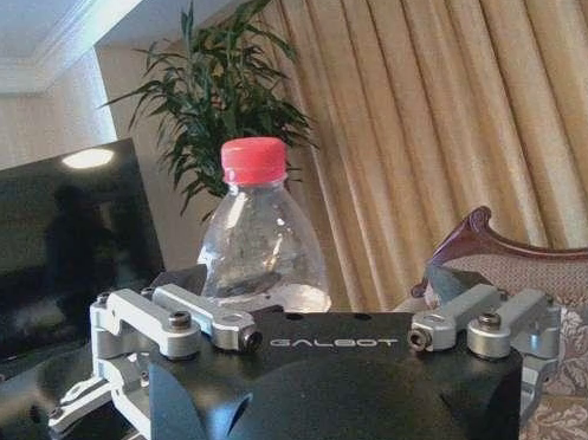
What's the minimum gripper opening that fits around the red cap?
Approximately 3.0 cm.
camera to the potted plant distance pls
Approximately 206.0 cm.
